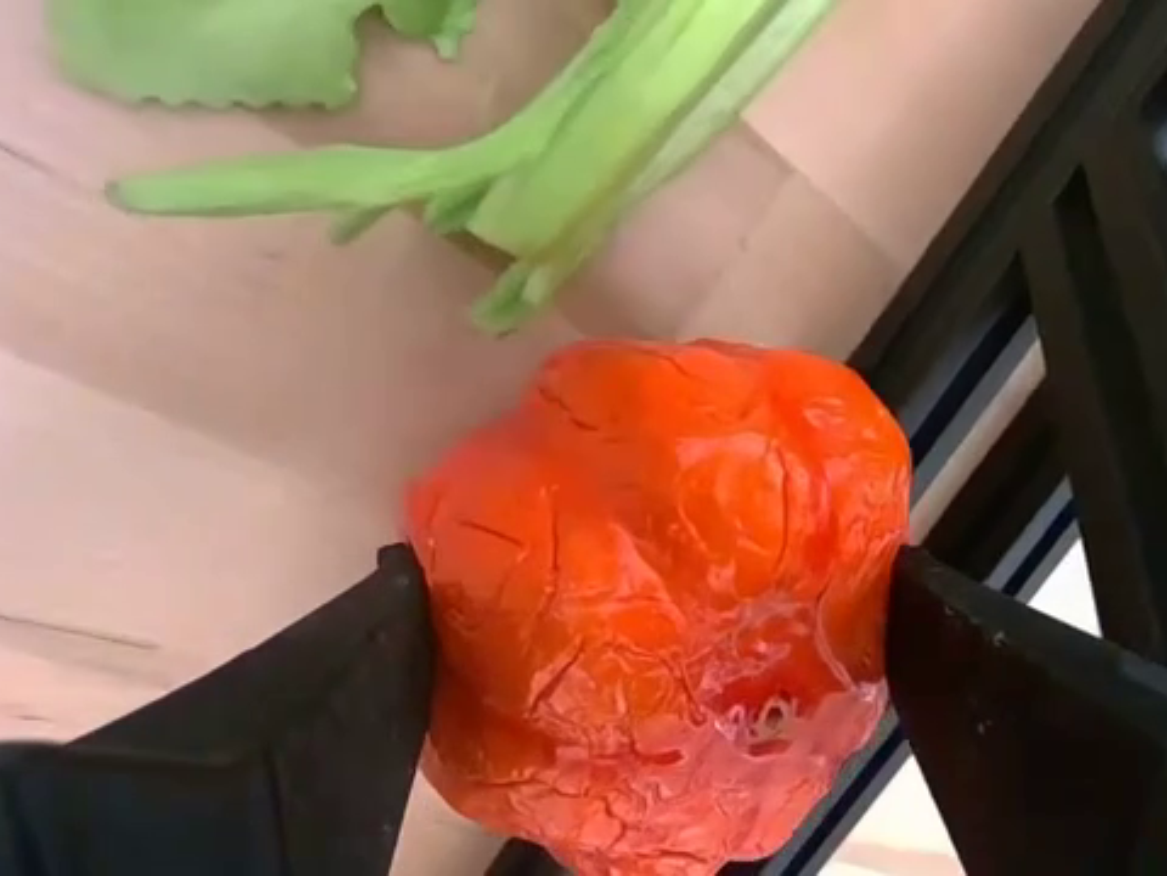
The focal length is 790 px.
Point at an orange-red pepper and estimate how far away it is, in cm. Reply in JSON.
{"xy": [660, 524], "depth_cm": 8.7}
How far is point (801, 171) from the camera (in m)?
0.14
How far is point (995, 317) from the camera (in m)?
0.15
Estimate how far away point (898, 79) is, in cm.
14.5
